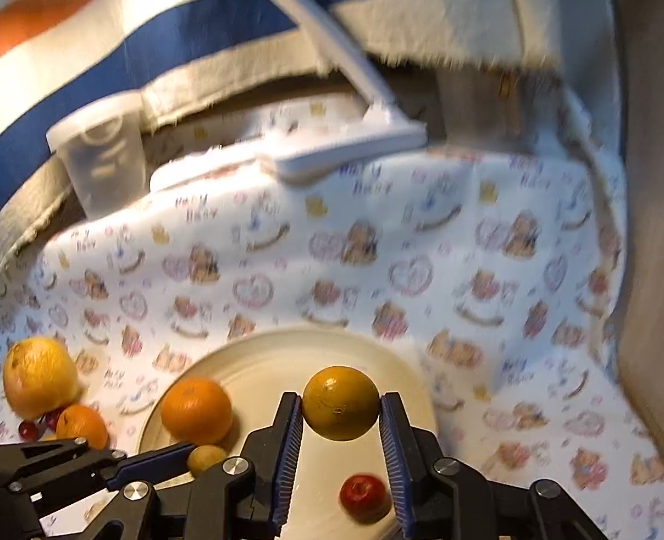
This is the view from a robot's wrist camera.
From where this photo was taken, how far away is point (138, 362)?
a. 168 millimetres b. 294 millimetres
b

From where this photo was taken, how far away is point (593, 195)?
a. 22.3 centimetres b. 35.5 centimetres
a

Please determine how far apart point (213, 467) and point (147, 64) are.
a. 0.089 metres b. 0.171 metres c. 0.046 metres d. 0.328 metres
d

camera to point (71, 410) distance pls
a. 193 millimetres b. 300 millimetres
a

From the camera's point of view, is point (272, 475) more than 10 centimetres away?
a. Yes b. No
b

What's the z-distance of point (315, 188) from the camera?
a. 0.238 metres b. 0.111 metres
a

